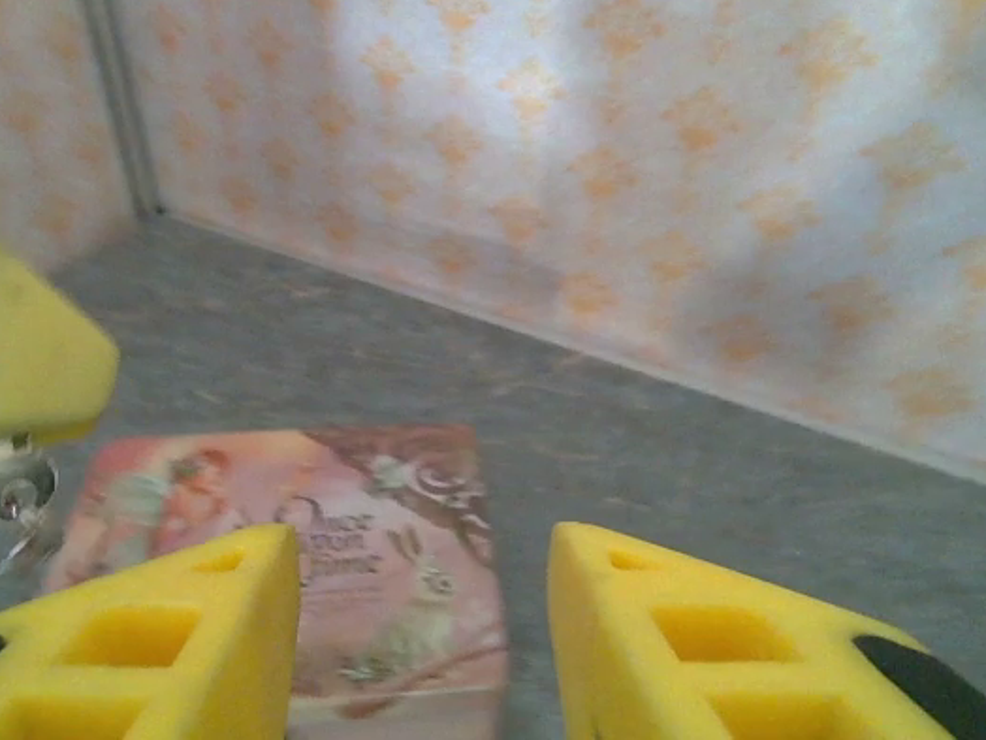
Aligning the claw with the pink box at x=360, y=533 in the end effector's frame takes 37 millimeters to the left and 242 millimeters down.
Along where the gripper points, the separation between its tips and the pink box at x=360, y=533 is 247 millimeters.
